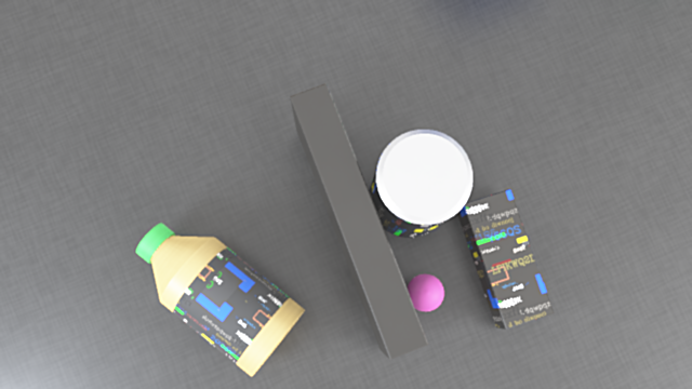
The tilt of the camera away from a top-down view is 8 deg.
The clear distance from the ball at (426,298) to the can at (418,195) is 3.1 centimetres.
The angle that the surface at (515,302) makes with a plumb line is 90 deg.
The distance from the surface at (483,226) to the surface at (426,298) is 7.3 centimetres.
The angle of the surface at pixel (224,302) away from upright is 88 deg.
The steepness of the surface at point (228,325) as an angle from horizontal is 20 deg.
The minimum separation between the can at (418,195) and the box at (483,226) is 0.8 centimetres.
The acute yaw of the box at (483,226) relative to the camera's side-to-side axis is 72 deg.
